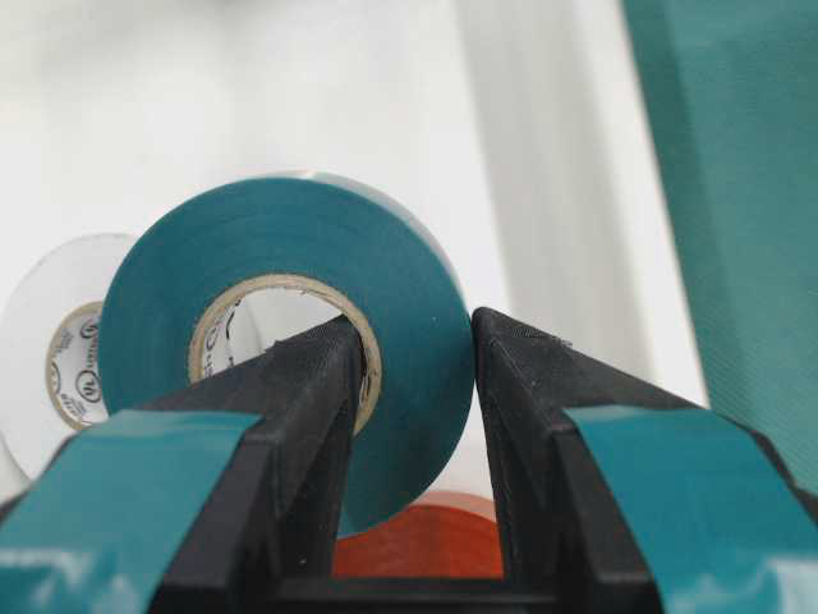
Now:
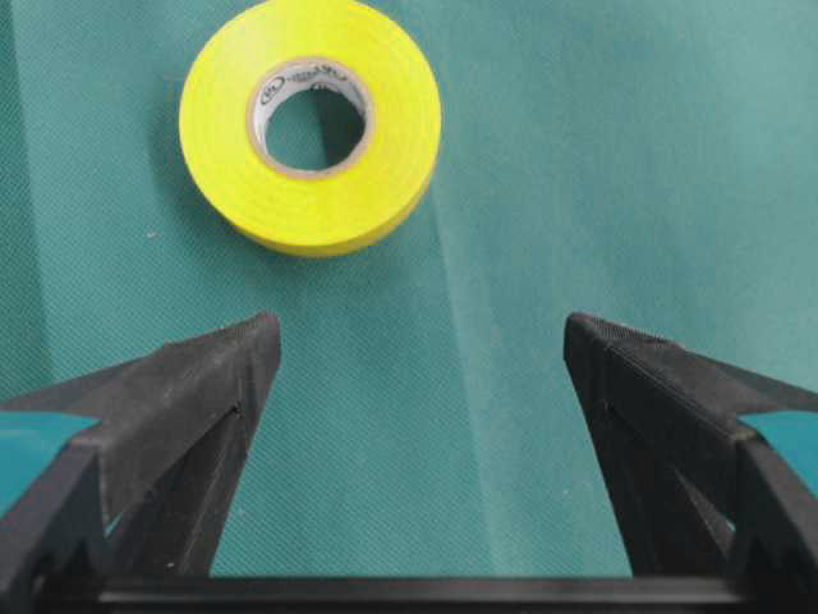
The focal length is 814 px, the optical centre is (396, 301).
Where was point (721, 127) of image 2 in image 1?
out of view
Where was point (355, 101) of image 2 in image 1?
out of view
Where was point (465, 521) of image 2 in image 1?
out of view
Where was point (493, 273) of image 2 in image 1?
out of view
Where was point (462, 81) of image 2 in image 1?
out of view
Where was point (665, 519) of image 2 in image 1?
on the gripper
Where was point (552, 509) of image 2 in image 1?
out of view
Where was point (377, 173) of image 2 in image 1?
out of view
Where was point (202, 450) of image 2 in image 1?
on the gripper
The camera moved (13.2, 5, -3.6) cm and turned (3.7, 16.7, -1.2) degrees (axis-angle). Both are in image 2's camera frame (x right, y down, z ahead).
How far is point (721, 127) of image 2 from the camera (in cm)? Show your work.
Match in image 1: out of view, so can't triangulate
Depth by eye ≈ 25.0 cm
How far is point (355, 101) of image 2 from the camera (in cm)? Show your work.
Match in image 1: out of view, so can't triangulate
Depth by eye ≈ 24.4 cm
